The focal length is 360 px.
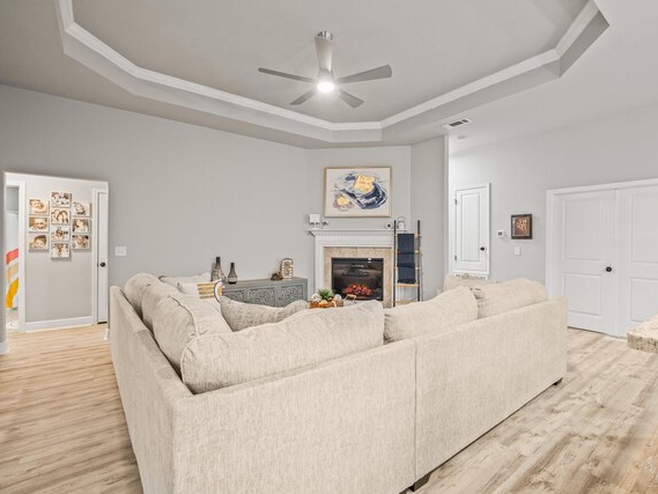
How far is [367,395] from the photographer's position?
1427mm

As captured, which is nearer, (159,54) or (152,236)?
(159,54)

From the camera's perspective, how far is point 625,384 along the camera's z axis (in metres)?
2.81

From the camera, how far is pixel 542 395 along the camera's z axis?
8.62 ft

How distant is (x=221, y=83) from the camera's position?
423 cm

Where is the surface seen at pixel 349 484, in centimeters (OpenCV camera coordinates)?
(8, 91, 138)

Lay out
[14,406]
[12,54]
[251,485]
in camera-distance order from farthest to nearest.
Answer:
1. [12,54]
2. [14,406]
3. [251,485]

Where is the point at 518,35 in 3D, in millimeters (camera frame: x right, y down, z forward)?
(1673, -1863, 3117)

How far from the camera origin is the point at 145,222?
4615 millimetres

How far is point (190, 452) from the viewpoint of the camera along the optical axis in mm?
1008

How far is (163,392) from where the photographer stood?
108 centimetres

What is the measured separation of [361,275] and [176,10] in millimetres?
4308

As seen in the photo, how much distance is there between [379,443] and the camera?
1471mm

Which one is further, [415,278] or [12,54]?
[415,278]

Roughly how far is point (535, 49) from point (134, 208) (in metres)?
4.75

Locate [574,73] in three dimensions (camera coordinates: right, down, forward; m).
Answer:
(2.30, -1.62, 3.30)

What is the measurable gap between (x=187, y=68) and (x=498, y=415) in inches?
167

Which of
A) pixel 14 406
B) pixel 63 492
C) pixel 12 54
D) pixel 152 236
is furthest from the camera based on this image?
pixel 152 236

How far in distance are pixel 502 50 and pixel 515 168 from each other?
2.40 meters

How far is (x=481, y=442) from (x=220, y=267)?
394cm

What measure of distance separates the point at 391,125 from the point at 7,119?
14.8 feet

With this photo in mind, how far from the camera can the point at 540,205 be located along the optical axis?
5.05m

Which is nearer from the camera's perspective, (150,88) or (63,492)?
(63,492)
